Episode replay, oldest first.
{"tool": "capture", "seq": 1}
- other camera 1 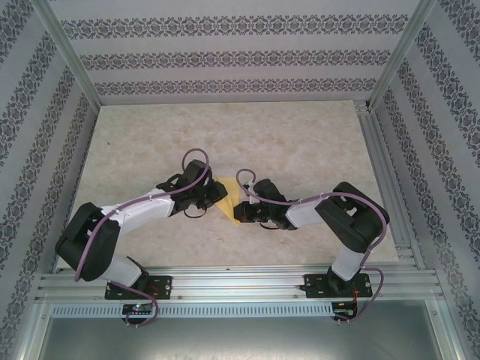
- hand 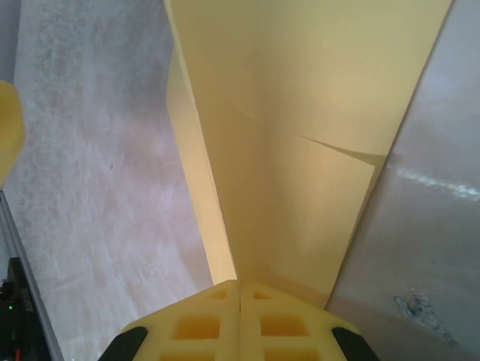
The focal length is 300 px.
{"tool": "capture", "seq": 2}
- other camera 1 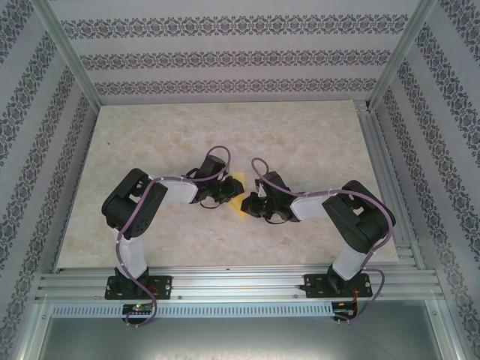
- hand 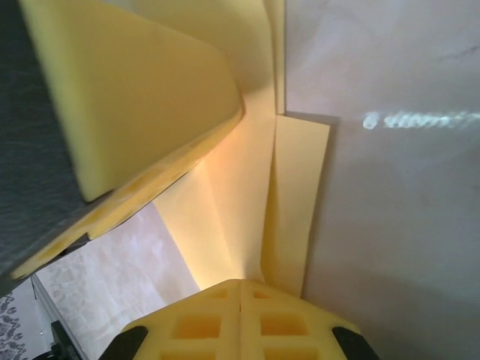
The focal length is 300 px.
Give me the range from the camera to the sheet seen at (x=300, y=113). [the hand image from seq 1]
~9.0 centimeters.
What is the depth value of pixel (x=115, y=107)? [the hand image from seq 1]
~18.3 centimeters.
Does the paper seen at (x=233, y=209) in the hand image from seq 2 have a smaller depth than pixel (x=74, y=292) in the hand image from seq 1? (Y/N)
Y.
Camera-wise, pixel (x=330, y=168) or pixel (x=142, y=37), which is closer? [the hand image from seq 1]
Pixel (x=330, y=168).
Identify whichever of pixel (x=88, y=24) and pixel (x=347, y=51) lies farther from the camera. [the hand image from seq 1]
Pixel (x=88, y=24).
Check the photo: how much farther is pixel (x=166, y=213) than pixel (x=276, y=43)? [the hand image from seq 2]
~5.3 centimeters.
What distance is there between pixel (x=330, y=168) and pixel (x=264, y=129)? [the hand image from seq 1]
~2.8 centimeters.
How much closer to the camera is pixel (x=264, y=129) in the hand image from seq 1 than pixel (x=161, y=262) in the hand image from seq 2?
4.3 centimeters.
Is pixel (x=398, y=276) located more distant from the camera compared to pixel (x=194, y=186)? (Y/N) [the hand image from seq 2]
N.
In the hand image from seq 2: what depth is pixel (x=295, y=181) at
~7.8 centimeters.
